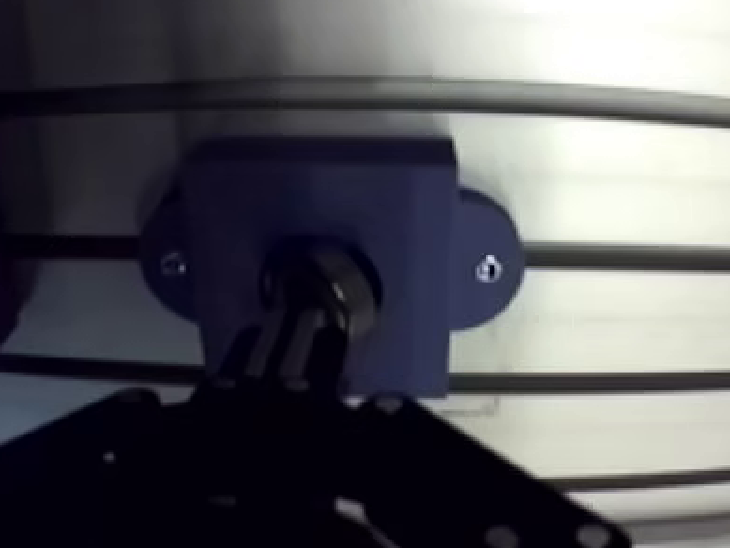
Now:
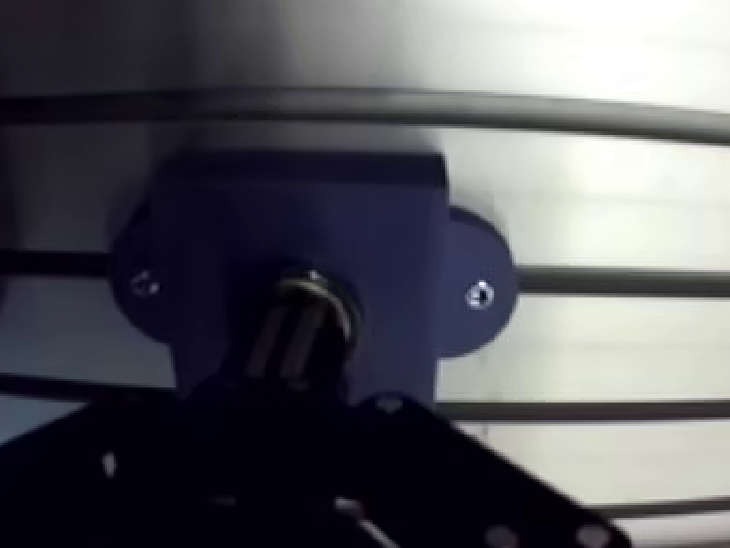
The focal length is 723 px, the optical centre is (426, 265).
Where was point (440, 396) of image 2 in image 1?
[452, 369]
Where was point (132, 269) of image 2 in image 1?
[161, 250]
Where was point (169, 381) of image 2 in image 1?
[199, 359]
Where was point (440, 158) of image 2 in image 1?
[450, 142]
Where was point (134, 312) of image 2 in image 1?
[164, 292]
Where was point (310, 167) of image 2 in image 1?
[328, 152]
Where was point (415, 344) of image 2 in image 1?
[427, 320]
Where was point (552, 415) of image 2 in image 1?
[559, 386]
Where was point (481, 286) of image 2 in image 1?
[489, 261]
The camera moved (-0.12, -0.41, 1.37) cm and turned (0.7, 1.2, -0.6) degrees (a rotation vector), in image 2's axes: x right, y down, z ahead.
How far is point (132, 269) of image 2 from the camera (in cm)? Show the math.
Same point in image 1: (161, 250)
Lens distortion: too large to triangulate
Depth ≈ 19.6 cm
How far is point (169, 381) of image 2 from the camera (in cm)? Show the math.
Same point in image 1: (199, 359)
Lens distortion: too large to triangulate
Depth ≈ 22.7 cm
